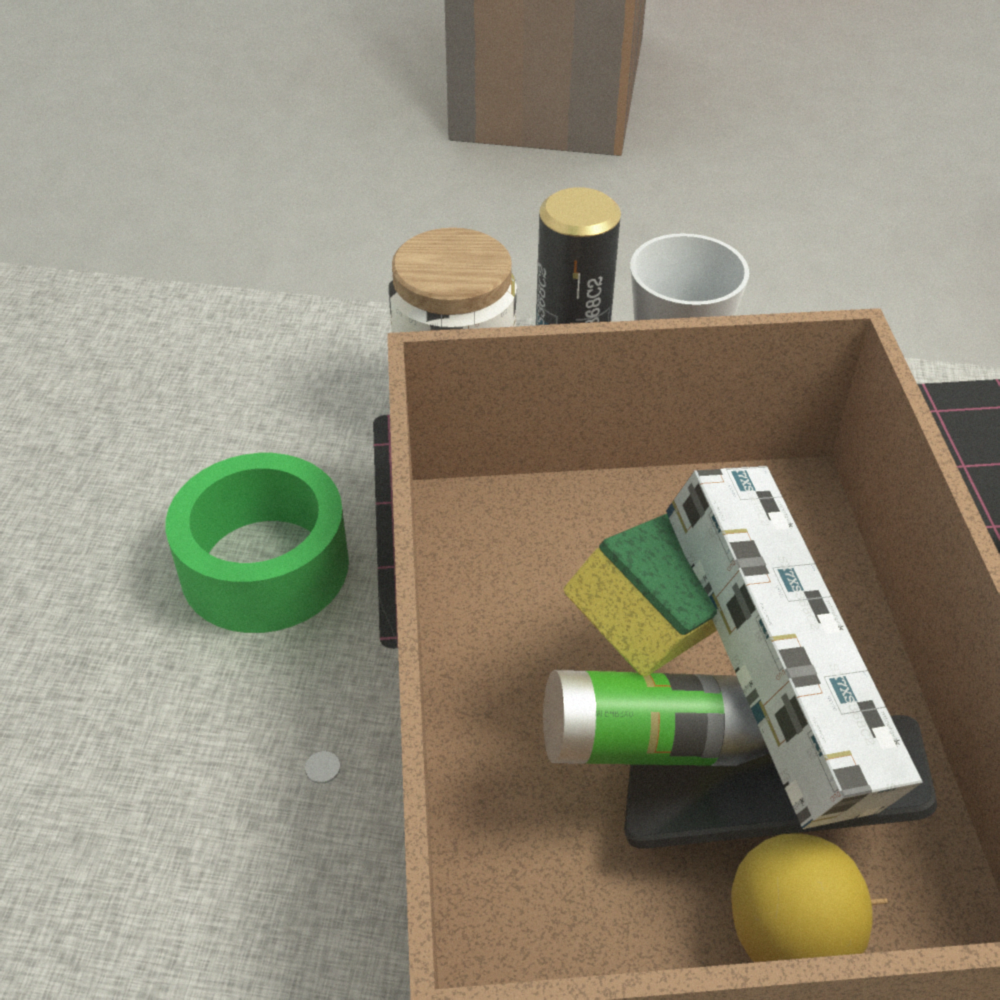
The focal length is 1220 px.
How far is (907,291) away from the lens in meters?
2.093

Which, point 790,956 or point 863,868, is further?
point 863,868

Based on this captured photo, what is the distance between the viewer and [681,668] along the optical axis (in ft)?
2.304

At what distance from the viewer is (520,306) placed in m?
2.059

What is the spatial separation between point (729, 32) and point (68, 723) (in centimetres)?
249.3

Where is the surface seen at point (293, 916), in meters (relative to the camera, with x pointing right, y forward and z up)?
(-0.102, 0.603, -0.206)

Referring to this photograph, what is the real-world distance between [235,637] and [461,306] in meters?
0.239

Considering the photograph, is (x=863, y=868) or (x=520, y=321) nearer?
(x=863, y=868)

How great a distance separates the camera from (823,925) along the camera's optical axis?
536 mm

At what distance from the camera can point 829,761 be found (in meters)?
0.528

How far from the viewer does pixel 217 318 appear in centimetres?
92.5

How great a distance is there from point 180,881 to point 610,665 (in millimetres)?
260

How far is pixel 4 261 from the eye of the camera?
84.20 inches

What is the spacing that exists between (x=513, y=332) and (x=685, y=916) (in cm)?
34.0

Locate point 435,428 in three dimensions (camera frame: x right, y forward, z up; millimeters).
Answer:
(-41, 772, 45)

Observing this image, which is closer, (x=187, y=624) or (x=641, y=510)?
(x=187, y=624)

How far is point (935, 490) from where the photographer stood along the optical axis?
65.7cm
